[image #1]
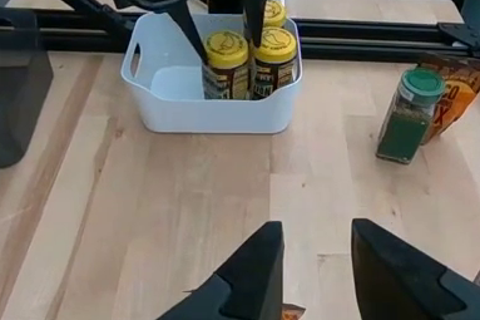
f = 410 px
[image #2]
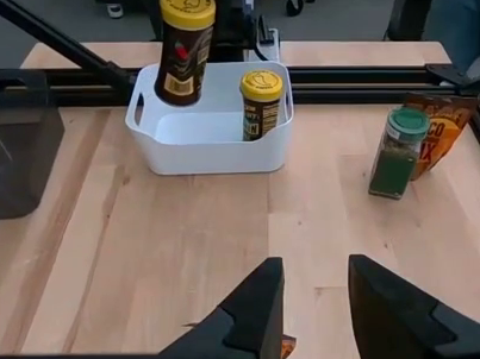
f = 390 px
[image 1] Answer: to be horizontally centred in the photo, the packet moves left.
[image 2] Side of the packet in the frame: right.
